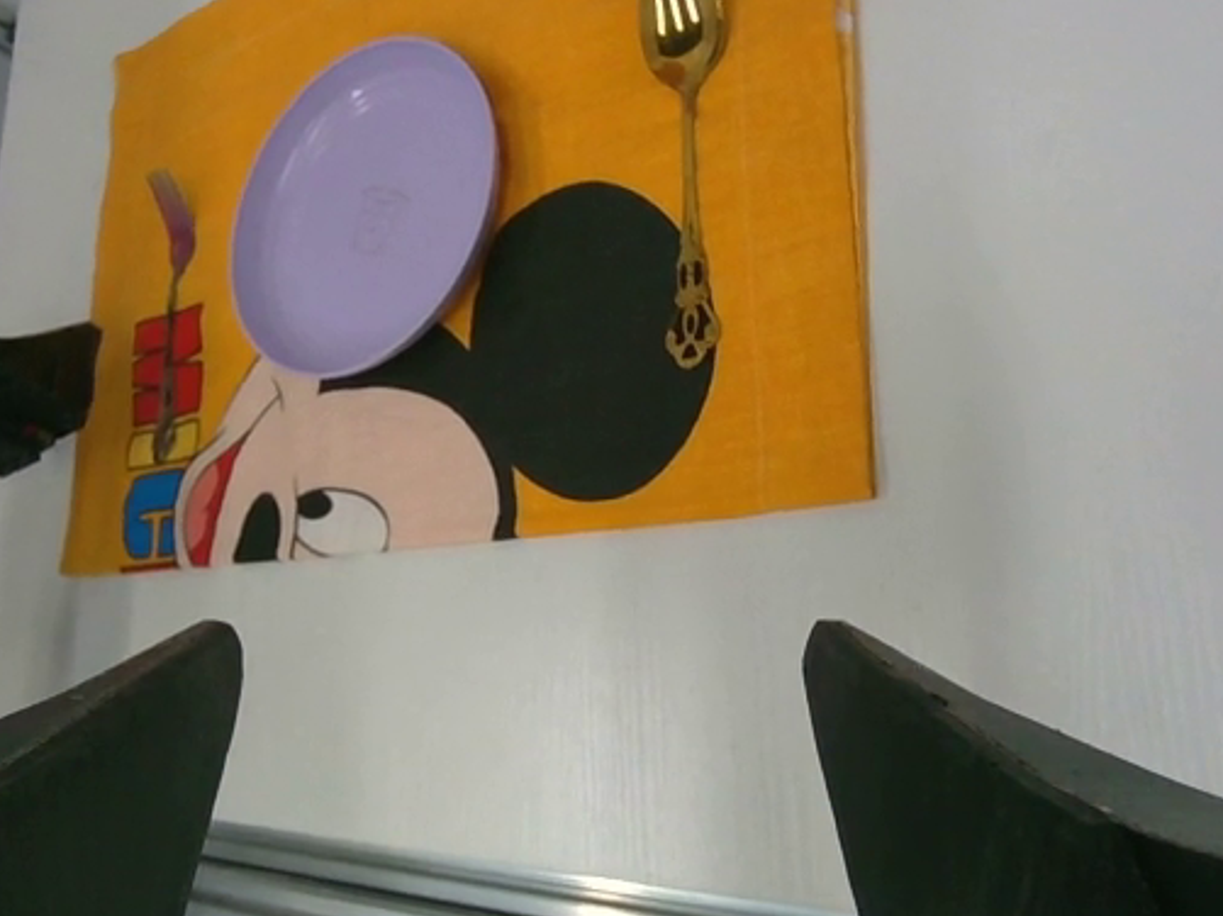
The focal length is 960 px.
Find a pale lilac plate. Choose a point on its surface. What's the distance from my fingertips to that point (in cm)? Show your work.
Where the fingertips would meet: at (519, 637), depth ~ 14.9 cm
Pale lilac plate: at (366, 205), depth ~ 55.5 cm
Forward = object depth - fingertip depth = 55.5 - 14.9 = 40.6 cm
Right of the fingertips ~ -9.9 cm
Down from the fingertips ~ -19.6 cm
Distance = sqrt(forward**2 + right**2 + down**2) = sqrt(40.6**2 + (-9.9)**2 + (-19.6)**2) = 46.2 cm
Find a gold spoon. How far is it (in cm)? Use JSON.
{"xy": [680, 13], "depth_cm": 43.3}
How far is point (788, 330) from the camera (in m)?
0.402
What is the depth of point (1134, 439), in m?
0.328
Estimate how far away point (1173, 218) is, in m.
0.331
